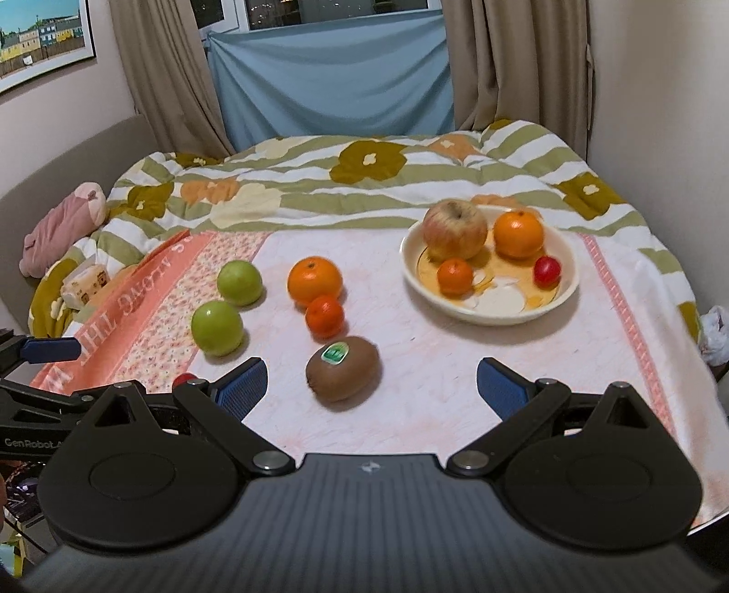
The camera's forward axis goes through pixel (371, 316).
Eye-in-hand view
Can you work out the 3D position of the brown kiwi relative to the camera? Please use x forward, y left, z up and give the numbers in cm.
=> (25.3, 2.0, -6.4)
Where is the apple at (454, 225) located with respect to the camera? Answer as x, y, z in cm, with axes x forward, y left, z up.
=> (33.9, -8.8, 5.9)
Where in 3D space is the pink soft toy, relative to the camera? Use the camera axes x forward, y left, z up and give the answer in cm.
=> (79.9, 94.4, 24.3)
